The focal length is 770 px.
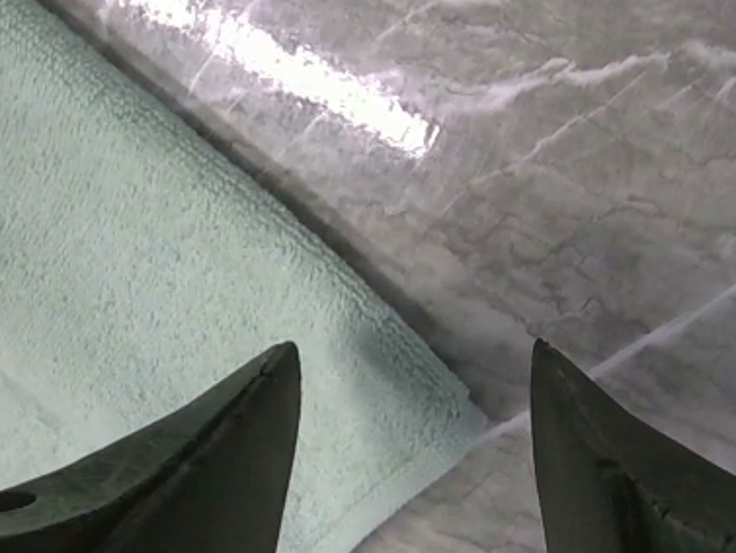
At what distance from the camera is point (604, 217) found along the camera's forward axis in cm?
14.9

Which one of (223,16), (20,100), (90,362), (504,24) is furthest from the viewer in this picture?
(90,362)

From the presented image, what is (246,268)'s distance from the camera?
0.591ft

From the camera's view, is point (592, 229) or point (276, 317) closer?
point (592, 229)

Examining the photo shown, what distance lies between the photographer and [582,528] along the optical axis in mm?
90

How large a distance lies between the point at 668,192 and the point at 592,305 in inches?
1.13

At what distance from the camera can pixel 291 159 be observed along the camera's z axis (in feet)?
0.555

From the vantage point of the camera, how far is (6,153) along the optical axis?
0.193 meters

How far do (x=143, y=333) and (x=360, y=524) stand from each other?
0.237 feet

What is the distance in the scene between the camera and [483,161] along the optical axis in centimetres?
15.3

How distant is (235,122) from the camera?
17.1 cm

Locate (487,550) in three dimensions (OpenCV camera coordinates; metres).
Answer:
(0.030, 0.069, 0.193)

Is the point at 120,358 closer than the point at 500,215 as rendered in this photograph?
No

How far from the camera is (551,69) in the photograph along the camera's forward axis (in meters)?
0.141

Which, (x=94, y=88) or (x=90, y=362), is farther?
(x=90, y=362)

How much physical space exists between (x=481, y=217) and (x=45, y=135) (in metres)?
0.105

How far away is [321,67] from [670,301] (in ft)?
0.281

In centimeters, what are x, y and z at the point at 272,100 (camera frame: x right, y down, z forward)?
(-2.0, -3.7, 16.5)

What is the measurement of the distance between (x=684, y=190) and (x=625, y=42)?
1.18 inches

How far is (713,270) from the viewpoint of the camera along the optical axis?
14.4 centimetres

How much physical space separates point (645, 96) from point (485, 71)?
1.20 inches

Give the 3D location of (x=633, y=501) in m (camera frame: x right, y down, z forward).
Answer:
(0.026, 0.022, 0.073)

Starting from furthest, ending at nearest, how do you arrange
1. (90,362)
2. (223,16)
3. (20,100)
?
(90,362) > (20,100) > (223,16)
